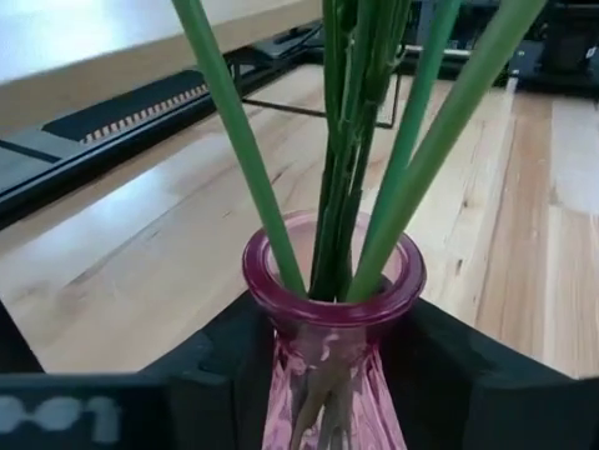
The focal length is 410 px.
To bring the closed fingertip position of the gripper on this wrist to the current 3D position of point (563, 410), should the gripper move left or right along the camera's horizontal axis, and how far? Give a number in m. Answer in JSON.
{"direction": "right", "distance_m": 0.021}

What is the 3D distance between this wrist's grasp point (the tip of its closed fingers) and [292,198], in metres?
0.22

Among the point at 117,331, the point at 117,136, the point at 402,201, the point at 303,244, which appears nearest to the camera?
the point at 402,201

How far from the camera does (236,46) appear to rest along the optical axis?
6.39 inches

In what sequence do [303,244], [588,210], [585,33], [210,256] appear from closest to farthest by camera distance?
[303,244] → [210,256] → [588,210] → [585,33]

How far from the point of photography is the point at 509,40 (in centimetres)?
5.3

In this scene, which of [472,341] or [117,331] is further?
[117,331]

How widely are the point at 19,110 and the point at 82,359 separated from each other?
0.493ft

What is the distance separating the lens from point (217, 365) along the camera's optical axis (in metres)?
0.06

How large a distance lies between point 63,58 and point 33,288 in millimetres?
185

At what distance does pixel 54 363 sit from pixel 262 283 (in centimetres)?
18.0

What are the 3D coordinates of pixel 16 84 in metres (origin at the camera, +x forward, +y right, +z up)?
(0.099, -0.070, 0.035)

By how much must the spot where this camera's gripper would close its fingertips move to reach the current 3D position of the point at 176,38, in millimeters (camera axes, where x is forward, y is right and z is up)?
(28, -50, 84)

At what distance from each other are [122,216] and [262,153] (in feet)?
0.48

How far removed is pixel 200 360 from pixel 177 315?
17.6cm

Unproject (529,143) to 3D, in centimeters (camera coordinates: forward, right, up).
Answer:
(40.8, 23.1, 8.2)

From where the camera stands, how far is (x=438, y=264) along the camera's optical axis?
0.26 m

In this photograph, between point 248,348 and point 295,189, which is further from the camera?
point 295,189

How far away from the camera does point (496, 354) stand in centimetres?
6.7

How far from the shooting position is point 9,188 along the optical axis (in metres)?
0.31

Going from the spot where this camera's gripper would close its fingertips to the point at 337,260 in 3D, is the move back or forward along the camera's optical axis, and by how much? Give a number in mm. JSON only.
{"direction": "back", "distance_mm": 27}

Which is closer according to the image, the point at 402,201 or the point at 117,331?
the point at 402,201

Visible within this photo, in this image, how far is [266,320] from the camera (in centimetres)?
8.4

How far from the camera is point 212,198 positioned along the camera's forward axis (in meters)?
0.33

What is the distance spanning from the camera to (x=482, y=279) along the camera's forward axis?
0.25 m

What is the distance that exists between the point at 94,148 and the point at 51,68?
0.29 meters

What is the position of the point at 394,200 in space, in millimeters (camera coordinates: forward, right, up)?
(69, 16, 4)
